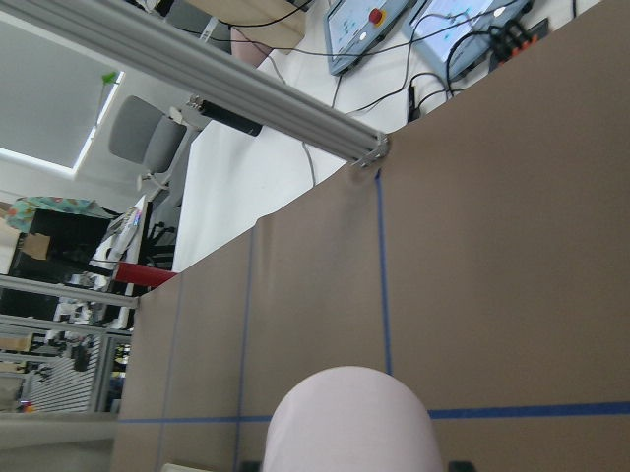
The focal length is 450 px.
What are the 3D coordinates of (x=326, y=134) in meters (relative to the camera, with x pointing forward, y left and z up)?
(0.651, -0.015, 0.144)

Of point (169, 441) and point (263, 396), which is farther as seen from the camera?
point (169, 441)

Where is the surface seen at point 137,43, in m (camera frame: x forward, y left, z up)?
(0.499, 0.196, 0.210)

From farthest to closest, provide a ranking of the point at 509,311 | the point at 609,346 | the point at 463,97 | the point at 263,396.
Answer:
1. the point at 263,396
2. the point at 463,97
3. the point at 509,311
4. the point at 609,346

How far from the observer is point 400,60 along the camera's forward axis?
0.896m

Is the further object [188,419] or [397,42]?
[188,419]

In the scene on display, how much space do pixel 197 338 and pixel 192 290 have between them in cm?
15.6

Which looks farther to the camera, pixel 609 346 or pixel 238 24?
pixel 238 24

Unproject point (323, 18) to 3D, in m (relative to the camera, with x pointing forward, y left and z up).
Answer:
(1.177, -0.019, 0.560)

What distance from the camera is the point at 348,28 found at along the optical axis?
104.8 cm

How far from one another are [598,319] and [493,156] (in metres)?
0.220

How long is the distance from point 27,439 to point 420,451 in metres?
2.105

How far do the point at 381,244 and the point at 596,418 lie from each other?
342 millimetres

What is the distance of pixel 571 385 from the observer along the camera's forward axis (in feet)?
1.357

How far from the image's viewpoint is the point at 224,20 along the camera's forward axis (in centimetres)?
124.1

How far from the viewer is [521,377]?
0.453 m

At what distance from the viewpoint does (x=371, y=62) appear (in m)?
0.980

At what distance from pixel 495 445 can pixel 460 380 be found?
7.4 centimetres

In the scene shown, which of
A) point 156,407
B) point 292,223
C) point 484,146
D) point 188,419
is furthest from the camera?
point 156,407

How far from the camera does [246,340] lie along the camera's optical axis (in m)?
0.917

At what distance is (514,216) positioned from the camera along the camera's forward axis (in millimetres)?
502

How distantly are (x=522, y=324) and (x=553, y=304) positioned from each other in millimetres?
38

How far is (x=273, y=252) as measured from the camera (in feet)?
3.003
